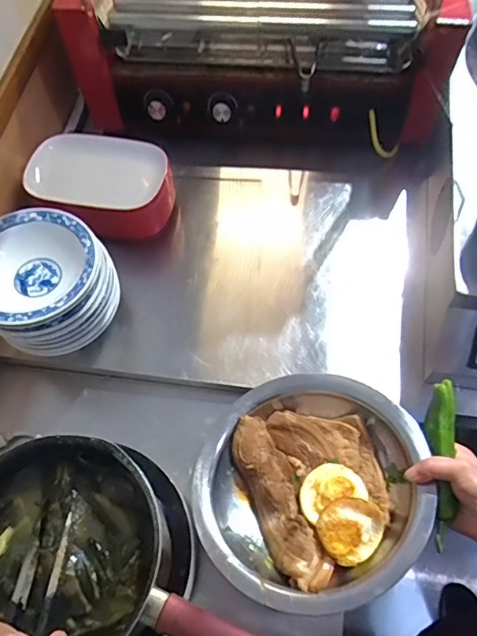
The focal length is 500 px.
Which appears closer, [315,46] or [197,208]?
[315,46]

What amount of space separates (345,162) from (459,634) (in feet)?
2.449

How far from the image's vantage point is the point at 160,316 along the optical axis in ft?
2.566

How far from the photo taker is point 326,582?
490 mm

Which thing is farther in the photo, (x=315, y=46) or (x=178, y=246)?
(x=178, y=246)

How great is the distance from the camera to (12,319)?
563 millimetres

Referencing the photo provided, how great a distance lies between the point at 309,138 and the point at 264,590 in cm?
68.4

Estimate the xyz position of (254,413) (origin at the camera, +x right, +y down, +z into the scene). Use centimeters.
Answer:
(2.1, 12.4, 63.3)

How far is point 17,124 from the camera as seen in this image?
0.806 meters

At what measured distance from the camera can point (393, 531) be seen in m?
0.530

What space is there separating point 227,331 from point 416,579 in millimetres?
918

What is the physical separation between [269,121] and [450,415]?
0.547 m

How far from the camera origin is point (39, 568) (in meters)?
0.453

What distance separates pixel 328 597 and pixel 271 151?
69.4 cm

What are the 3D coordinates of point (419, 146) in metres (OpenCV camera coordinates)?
(0.283, -0.267, 0.791)

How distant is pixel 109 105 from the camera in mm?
832

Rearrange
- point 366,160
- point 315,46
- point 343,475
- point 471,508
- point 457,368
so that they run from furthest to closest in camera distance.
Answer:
point 366,160, point 315,46, point 457,368, point 343,475, point 471,508

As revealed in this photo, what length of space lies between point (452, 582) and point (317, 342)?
3.032ft

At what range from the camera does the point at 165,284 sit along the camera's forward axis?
2.644 feet

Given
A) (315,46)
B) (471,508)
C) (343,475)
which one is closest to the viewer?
(471,508)

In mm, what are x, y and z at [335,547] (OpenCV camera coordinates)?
(104, 246, 513)

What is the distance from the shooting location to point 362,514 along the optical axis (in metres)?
0.520
